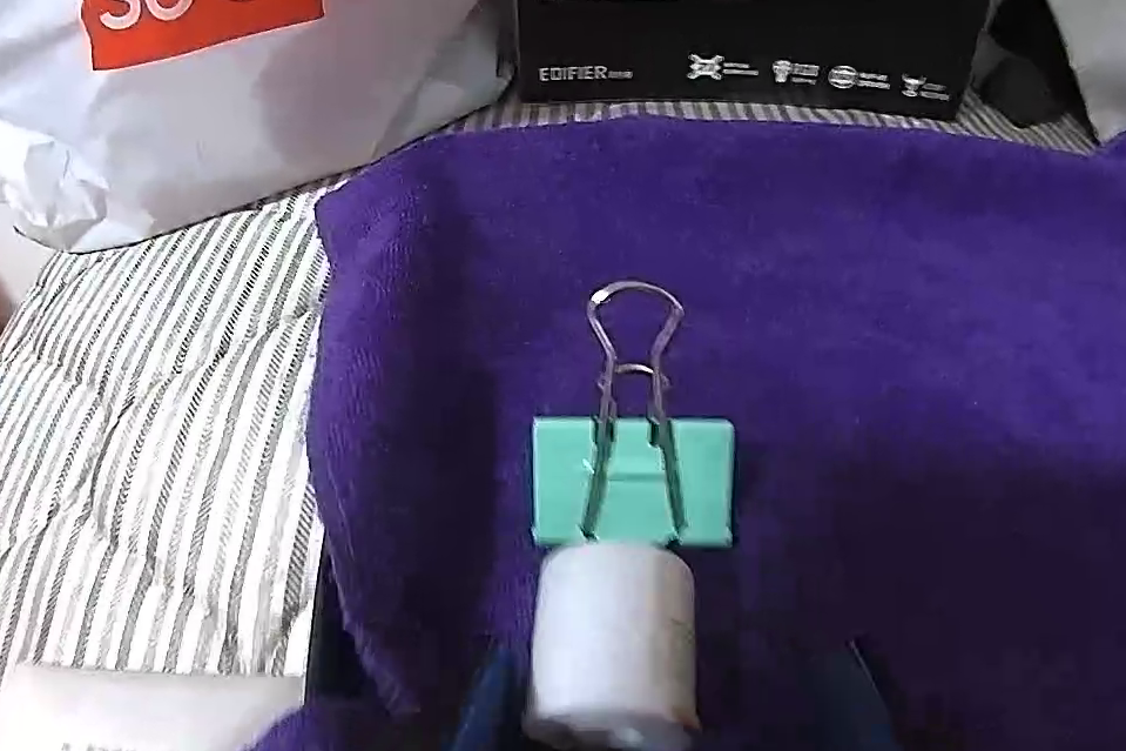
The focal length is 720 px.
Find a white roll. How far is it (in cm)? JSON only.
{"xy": [614, 619], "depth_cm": 11.6}
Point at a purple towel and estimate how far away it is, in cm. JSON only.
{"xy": [1006, 461], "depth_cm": 17.3}
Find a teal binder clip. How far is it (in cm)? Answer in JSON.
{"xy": [614, 476], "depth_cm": 14.8}
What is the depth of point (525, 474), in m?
0.163
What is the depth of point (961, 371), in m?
0.191
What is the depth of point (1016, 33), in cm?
33.0
